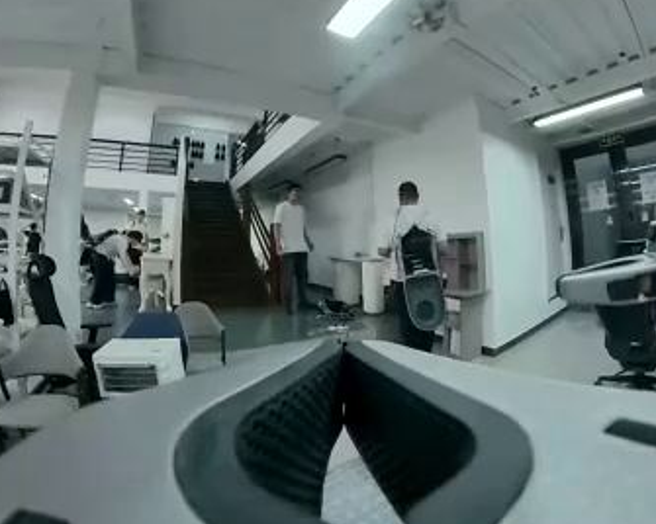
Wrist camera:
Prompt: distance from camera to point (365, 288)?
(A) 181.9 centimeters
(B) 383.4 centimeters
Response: (B) 383.4 centimeters

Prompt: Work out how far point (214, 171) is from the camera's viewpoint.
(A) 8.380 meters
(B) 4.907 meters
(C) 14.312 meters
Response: (B) 4.907 meters

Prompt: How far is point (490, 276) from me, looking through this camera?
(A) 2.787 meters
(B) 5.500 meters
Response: (A) 2.787 meters

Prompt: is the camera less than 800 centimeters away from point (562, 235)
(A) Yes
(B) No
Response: (A) Yes

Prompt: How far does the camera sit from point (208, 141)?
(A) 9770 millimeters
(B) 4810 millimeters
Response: (B) 4810 millimeters

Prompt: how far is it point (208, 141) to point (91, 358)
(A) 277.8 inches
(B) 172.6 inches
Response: (B) 172.6 inches

